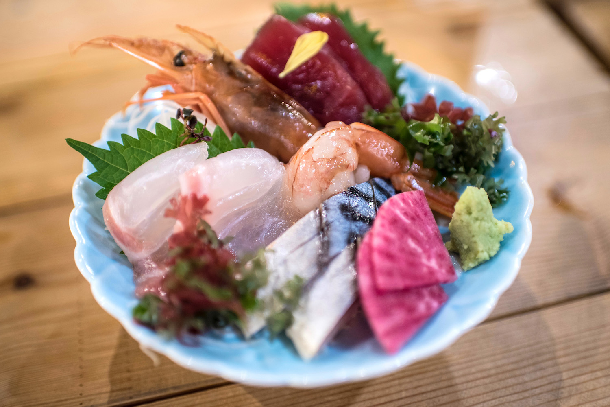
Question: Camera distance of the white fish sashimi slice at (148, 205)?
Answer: Somewhere near 15.0 cm.

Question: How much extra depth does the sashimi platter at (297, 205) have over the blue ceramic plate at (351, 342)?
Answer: The gap is 3.2 cm.

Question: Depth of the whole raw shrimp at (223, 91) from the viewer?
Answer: About 19.7 cm.

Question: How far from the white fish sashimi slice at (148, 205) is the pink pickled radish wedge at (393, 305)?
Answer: Around 8.2 cm.

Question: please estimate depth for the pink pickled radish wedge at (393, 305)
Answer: Approximately 13.2 cm.

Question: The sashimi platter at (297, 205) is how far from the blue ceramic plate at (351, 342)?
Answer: Just about 5.3 cm.

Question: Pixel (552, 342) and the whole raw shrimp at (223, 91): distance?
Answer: About 16.2 cm.

